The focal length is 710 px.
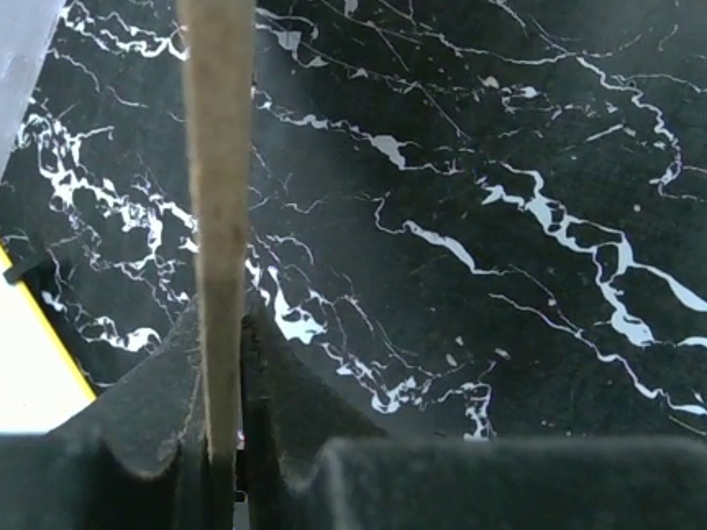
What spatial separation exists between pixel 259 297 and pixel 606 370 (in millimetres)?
211

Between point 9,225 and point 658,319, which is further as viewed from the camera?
point 9,225

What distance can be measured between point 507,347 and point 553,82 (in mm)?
141

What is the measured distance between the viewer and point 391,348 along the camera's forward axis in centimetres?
42.3

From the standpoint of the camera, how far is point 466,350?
0.402 m

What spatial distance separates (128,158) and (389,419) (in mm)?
284

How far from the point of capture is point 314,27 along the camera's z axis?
18.06 inches

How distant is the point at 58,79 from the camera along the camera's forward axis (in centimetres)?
58.5

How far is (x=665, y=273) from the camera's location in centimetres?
35.9

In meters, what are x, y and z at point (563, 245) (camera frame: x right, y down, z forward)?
(0.105, -0.011, 0.381)

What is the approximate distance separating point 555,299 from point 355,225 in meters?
0.123

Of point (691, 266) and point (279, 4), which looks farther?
point (279, 4)

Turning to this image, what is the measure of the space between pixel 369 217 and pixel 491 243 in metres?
0.075

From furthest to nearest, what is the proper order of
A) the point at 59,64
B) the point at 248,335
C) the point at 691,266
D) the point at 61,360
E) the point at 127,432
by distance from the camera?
the point at 59,64 → the point at 61,360 → the point at 691,266 → the point at 248,335 → the point at 127,432

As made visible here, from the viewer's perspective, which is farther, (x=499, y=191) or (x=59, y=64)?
(x=59, y=64)

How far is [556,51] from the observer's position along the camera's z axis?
38.6 cm

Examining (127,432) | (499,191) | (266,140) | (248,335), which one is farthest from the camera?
(266,140)

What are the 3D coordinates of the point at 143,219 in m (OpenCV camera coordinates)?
(-0.160, -0.035, 0.524)

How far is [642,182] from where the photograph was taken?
0.365m

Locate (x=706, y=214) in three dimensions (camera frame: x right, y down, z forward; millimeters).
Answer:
(160, -24, 352)

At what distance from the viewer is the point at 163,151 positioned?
1.702 feet

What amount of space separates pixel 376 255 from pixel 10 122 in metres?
0.387

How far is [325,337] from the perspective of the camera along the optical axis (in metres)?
0.443
